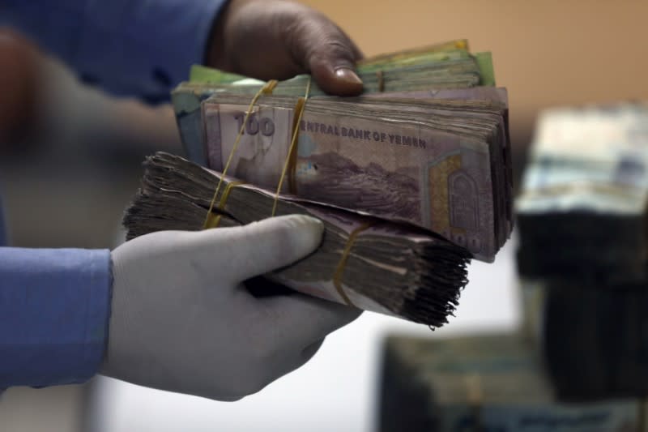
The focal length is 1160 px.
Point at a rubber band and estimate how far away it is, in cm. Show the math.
Pixel: (240, 134)
Edge pixels: (202, 227), (272, 79)
Apparent size = √((272 − 202)² + (227 − 79)²) = 164 px
True size ≈ 8.1 cm
Depth = focal length × true size / apparent size = 1160 × 8.1 / 164 = 57.3 cm
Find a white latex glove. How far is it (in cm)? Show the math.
Pixel: (213, 310)
Edge pixels: (111, 329), (359, 312)
Apparent size = √((359 − 111)² + (329 − 312)²) = 249 px
True size ≈ 11.5 cm
Depth = focal length × true size / apparent size = 1160 × 11.5 / 249 = 53.6 cm
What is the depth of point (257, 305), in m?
0.542
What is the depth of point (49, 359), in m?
0.534
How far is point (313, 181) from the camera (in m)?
0.560
